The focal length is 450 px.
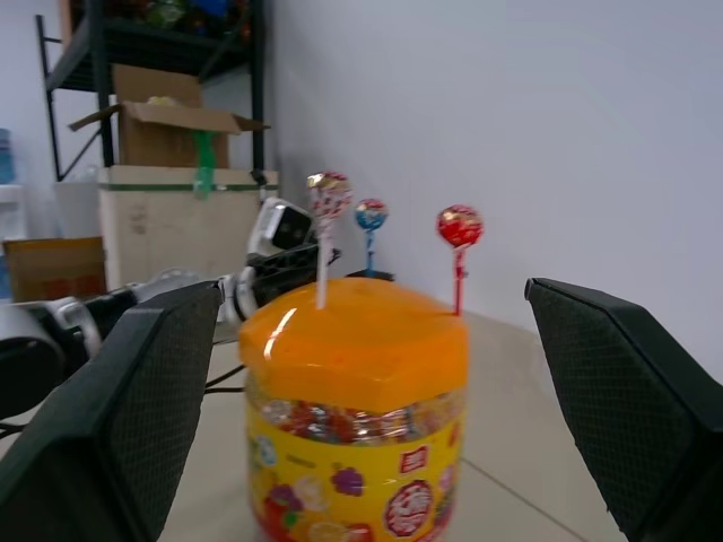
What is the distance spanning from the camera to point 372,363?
8.31 inches

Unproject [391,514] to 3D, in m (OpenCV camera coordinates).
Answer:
(0.018, 0.125, 0.226)

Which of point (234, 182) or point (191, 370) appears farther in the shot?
point (234, 182)

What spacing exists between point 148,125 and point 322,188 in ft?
3.00

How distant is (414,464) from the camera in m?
0.22

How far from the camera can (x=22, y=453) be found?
0.05 meters

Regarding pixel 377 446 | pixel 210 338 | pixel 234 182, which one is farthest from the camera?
pixel 234 182

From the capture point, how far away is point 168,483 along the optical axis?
71 millimetres

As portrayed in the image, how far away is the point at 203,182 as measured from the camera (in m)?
1.05

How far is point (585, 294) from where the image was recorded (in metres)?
0.09

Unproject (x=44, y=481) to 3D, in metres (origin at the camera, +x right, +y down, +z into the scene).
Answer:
(-0.038, 0.026, 0.053)

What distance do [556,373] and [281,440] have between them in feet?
0.57

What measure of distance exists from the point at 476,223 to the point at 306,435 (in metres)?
0.16

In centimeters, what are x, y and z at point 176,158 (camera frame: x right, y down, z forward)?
(-41.5, -26.0, 102.9)

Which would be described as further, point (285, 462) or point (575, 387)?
point (285, 462)

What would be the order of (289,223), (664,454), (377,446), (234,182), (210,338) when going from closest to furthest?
(664,454) → (210,338) → (377,446) → (289,223) → (234,182)

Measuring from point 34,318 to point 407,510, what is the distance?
11.23 inches

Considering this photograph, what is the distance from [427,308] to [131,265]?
910mm

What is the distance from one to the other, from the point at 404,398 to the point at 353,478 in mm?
49

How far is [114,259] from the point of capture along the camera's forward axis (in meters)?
0.98

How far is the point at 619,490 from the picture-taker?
7.1 centimetres

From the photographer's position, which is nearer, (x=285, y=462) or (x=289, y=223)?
(x=285, y=462)

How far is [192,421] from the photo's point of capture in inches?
3.24
